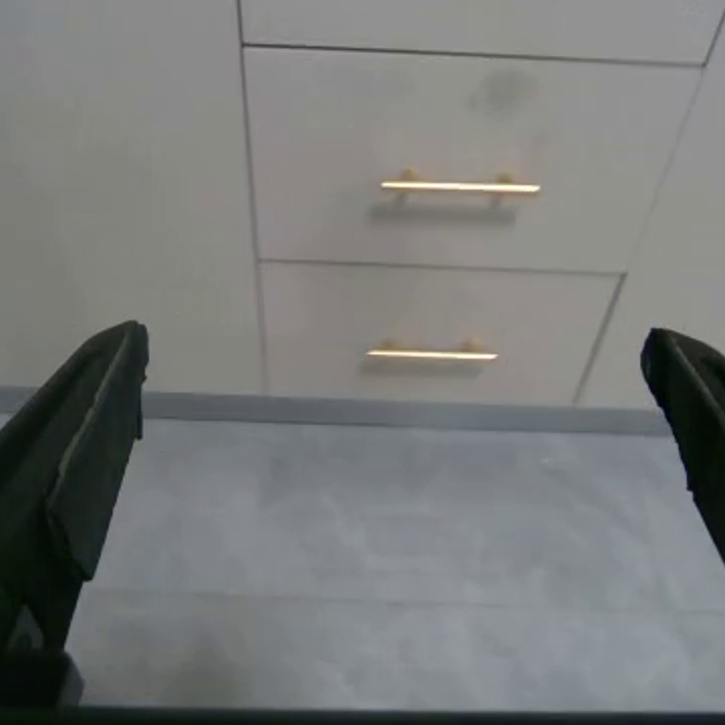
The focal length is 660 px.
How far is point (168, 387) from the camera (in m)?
0.848
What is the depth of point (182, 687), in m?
0.693
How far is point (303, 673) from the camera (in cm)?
70.7
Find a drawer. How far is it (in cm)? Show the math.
Position in the image: (361, 113)
Endpoints: (252, 153), (661, 169)
Span in the image = √((661 − 252)² + (169 − 153)²) = 409 px
Actual span ≈ 39.2 cm
Depth = focal length × actual span / span in the image = 660 × 39.2 / 409 = 63.3 cm
